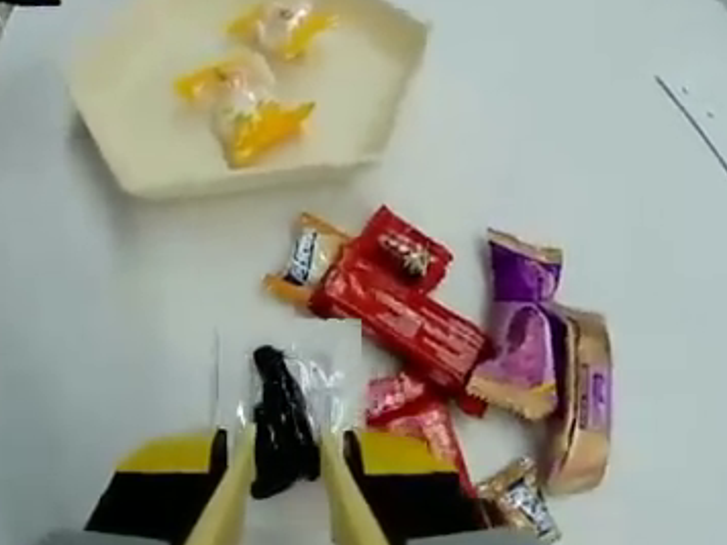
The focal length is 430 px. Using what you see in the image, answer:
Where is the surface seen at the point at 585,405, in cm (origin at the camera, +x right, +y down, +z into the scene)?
(9.6, 5.7, 16.1)

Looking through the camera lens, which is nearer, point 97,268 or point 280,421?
point 280,421

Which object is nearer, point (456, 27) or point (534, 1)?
point (456, 27)

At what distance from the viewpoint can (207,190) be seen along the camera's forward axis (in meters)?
0.19

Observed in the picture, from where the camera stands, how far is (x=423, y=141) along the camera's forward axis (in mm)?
233

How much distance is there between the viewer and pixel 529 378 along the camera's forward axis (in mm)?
162

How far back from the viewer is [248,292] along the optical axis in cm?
18.5

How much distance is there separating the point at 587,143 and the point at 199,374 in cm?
26.7

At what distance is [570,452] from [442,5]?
0.33 metres

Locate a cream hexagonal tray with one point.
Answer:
[113,137]

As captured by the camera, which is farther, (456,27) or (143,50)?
(456,27)

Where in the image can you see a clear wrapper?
[282,431]

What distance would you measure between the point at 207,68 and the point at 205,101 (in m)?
0.02

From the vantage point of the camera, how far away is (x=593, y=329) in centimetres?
17.9

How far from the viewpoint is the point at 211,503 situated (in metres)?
0.07

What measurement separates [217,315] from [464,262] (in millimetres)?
117

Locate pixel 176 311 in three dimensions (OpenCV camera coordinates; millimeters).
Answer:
(-82, 18, 178)

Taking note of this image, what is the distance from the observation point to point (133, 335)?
0.17 m

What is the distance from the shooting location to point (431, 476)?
84mm
